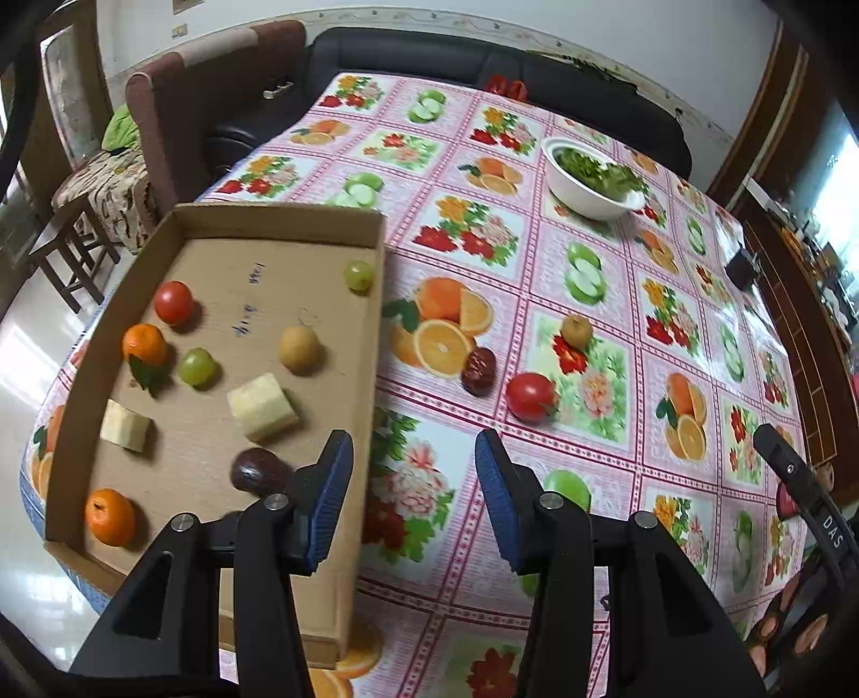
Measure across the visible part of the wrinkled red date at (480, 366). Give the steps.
Physical span ≈ 3.2 cm
Endpoints: (472, 394), (486, 348)
Span in pixels = √((486 − 472)² + (394 − 348)²) = 48 px
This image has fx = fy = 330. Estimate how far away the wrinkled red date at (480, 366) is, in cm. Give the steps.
Depth = focal length × physical span ÷ span in pixels = 330 × 3.2 ÷ 48 = 22.0 cm
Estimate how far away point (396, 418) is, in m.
0.204
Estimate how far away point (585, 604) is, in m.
0.042
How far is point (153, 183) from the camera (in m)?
0.921
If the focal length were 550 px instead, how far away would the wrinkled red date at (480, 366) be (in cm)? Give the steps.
Depth = focal length × physical span ÷ span in pixels = 550 × 3.2 ÷ 48 = 36.7 cm
